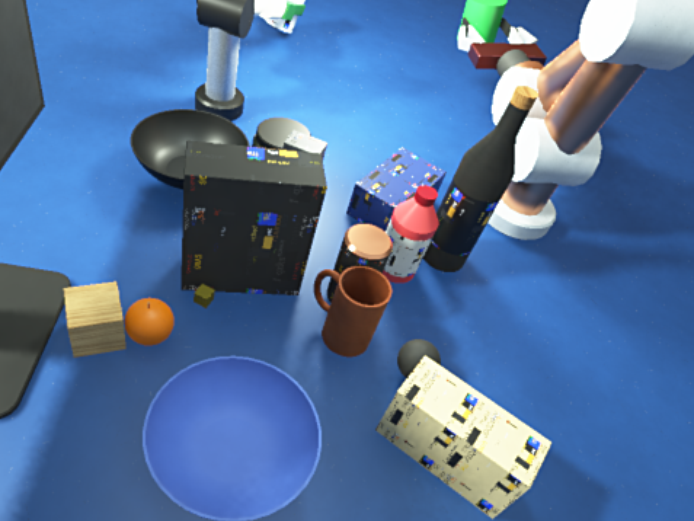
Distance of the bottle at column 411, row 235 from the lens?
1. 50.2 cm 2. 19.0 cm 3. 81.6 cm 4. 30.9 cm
3
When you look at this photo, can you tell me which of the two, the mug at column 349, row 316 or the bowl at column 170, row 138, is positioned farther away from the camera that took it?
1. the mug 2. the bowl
2
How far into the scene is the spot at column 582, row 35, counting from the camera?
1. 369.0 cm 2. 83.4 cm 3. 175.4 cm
2
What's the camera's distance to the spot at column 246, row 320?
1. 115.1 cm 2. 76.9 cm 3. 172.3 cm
2
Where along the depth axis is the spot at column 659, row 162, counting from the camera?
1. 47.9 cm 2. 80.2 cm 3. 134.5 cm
3
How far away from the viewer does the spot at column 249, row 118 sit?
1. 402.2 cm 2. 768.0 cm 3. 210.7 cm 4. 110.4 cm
4
